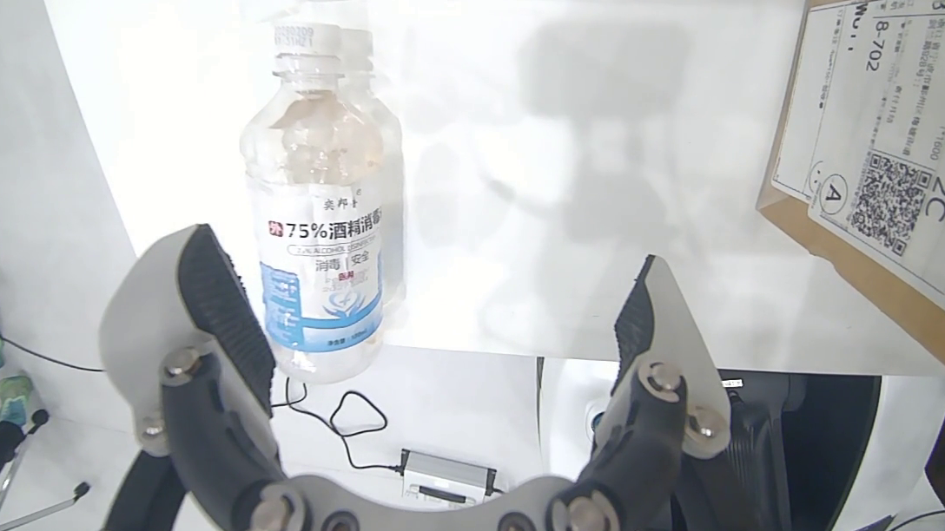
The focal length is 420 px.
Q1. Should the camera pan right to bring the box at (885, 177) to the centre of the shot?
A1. Yes.

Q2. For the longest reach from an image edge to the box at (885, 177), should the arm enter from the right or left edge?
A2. Left.

